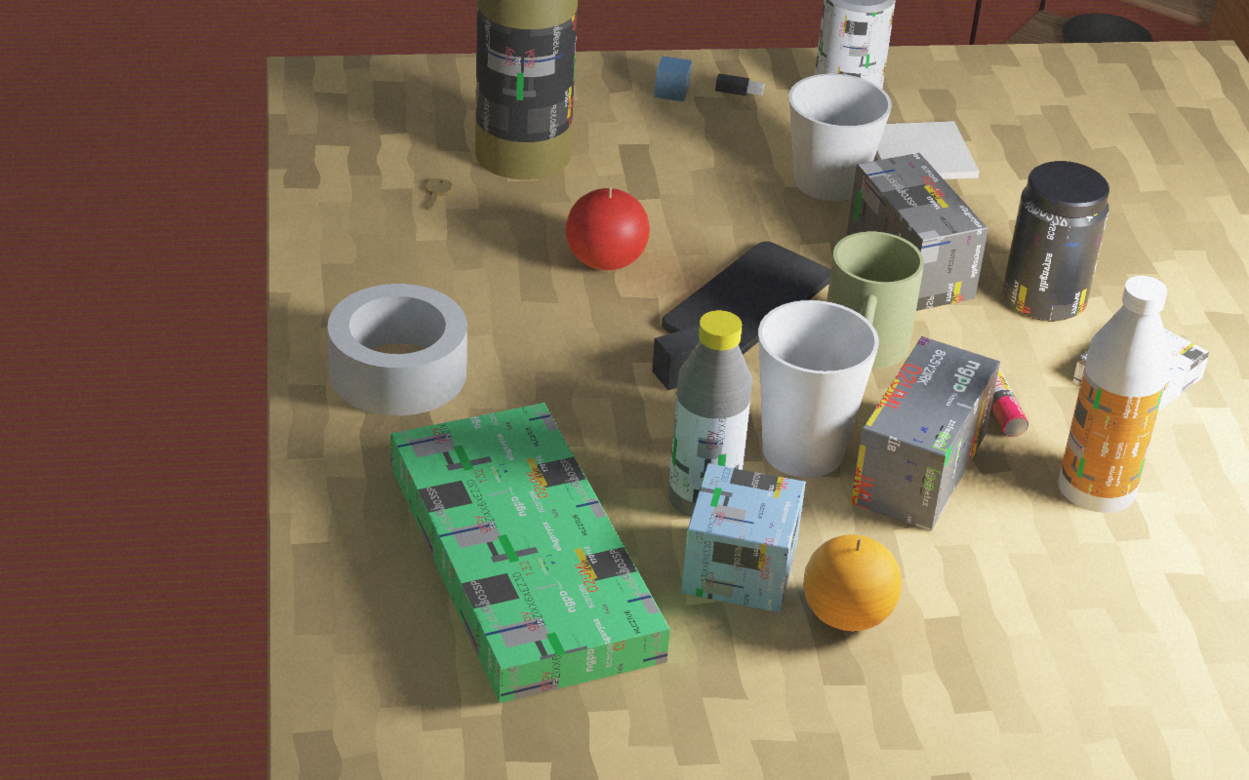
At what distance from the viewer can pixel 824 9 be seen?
2.08m

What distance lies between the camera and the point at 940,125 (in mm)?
2115

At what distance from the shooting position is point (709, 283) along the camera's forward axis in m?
1.89

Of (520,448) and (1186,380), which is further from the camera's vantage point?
(1186,380)

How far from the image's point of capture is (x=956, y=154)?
2.08m

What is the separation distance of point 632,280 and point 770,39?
1.90m

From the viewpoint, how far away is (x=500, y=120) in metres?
1.98

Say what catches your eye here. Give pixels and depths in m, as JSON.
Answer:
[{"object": "battery", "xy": [1008, 409], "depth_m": 1.762}, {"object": "box", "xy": [743, 537], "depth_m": 1.564}]

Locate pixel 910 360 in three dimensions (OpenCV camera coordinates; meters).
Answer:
(0.221, -0.023, 1.714)

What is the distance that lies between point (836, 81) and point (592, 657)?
2.353 feet

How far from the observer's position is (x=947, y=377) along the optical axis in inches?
66.91

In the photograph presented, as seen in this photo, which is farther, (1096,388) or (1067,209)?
(1067,209)

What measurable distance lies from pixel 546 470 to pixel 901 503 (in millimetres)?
267

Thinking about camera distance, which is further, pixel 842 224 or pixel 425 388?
pixel 842 224

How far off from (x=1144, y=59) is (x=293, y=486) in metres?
1.04

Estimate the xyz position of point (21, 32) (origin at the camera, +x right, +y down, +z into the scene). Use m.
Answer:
(-0.979, -0.581, 3.615)

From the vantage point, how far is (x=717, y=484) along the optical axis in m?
1.61

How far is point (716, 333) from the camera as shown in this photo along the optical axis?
1579mm
